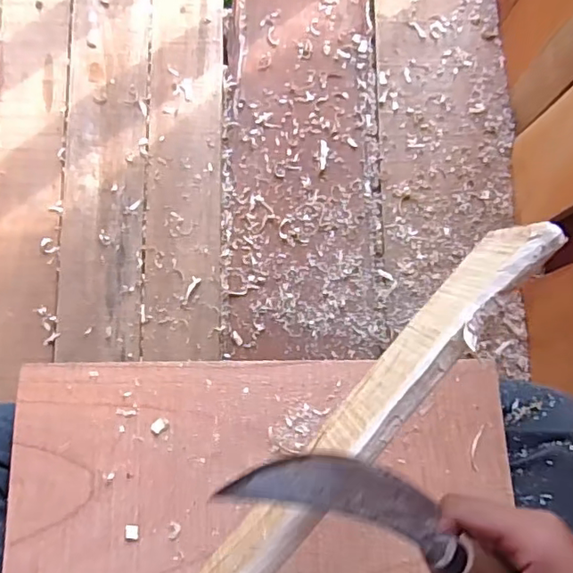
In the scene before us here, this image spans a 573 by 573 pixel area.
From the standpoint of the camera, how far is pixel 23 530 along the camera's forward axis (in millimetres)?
333

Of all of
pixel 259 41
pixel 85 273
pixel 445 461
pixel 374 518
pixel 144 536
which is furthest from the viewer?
pixel 259 41

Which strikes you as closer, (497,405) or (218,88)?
(497,405)

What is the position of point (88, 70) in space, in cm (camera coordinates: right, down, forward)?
(-23.3, -25.1, 65.5)

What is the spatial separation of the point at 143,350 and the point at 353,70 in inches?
16.12

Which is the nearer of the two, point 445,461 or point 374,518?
point 374,518

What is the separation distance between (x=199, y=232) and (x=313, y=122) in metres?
0.188

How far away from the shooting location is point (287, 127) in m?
0.660

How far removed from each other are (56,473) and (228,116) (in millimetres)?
451

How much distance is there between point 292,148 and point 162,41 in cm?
20.2

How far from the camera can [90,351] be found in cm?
58.8

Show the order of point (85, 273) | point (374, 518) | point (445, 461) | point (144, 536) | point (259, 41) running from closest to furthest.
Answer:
point (374, 518)
point (144, 536)
point (445, 461)
point (85, 273)
point (259, 41)

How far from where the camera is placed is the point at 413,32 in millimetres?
696

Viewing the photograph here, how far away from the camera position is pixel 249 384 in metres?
0.378

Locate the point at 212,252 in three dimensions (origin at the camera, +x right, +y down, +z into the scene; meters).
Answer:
(-0.083, -0.036, 0.615)

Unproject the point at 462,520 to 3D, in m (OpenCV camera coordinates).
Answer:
(0.083, 0.113, 0.269)

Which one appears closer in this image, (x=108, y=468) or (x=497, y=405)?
(x=108, y=468)

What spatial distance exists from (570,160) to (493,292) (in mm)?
377

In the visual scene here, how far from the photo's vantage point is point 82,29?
0.664 m

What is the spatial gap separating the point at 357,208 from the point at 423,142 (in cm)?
11.2

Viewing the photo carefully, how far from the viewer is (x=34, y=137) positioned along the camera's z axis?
63.5 centimetres

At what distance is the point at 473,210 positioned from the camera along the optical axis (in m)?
0.649

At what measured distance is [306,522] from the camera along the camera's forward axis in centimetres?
23.2
